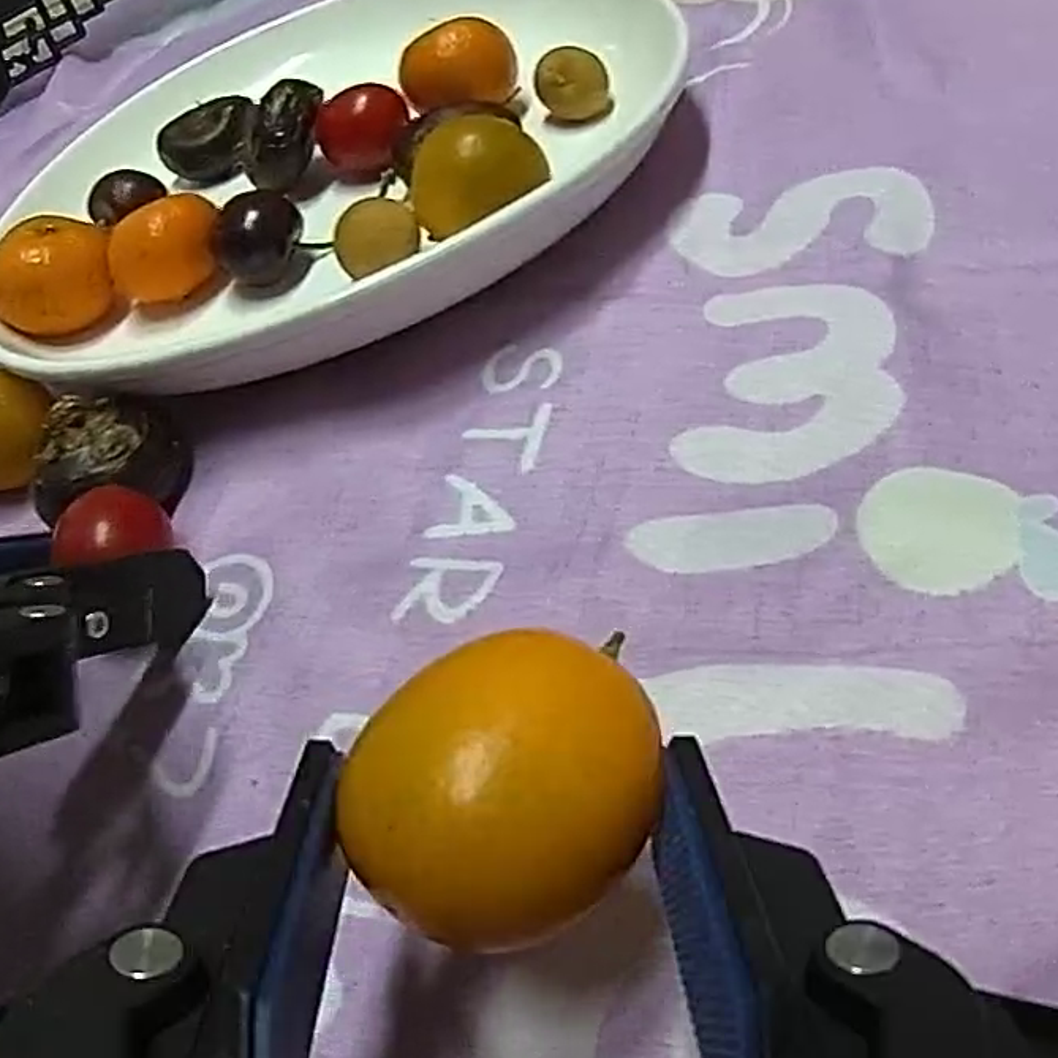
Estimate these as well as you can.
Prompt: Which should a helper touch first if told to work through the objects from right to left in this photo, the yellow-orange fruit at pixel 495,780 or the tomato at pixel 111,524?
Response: the yellow-orange fruit

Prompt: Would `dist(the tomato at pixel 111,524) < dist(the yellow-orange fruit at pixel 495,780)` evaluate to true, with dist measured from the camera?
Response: no

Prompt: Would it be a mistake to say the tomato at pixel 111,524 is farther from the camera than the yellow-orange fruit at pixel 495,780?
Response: no

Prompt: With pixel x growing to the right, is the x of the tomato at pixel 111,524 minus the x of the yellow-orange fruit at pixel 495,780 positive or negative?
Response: negative

